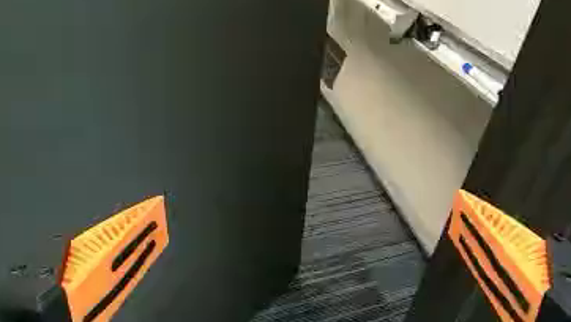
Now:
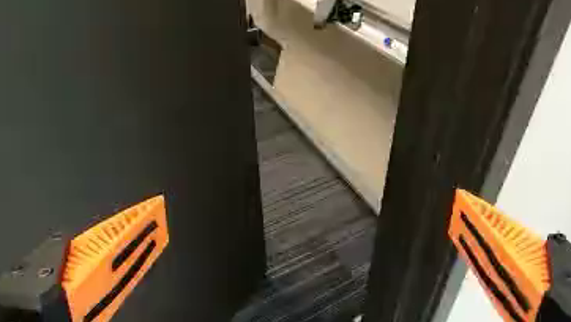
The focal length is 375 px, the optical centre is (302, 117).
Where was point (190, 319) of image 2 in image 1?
[219, 308]
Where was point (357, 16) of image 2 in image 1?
[436, 36]
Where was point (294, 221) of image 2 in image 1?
[333, 231]
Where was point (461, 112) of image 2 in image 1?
[561, 163]
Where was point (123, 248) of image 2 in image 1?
on the gripper
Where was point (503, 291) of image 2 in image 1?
on the gripper
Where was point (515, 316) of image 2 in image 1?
on the gripper
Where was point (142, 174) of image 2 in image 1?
[204, 161]
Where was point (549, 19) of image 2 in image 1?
out of view
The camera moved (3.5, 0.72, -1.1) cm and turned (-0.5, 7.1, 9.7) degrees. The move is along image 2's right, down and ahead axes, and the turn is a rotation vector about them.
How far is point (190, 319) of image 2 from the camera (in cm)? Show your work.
Match in image 1: (219, 308)
Lens distortion: small
Corrected for the turn = (219, 308) rotated by (0.5, -7.1, -9.7) degrees = (204, 325)
Disparity in x = 204 - 190 = 14 px
Pixels from centre = 204 - 302 = -98 px
Depth = (focal length * move right - pixels from centre * move ahead) / disparity = (375 * 3.5 - (-98) * (-1.1)) / 14 = (1312.5 - 107.8) / 14 = 1204.7 / 14 = 86.0 cm
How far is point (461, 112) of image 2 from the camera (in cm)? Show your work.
Match in image 1: (561, 163)
Lens distortion: small
Corrected for the turn = (561, 163) rotated by (0.5, -7.1, -9.7) degrees = (501, 119)
Disparity in x = 501 - 461 = 40 px
Pixels from centre = 501 - 302 = 199 px
Depth = (focal length * move right - pixels from centre * move ahead) / disparity = (375 * 3.5 - 199 * (-1.1)) / 40 = (1312.5 - (-218.9)) / 40 = 1531.4 / 40 = 38.3 cm
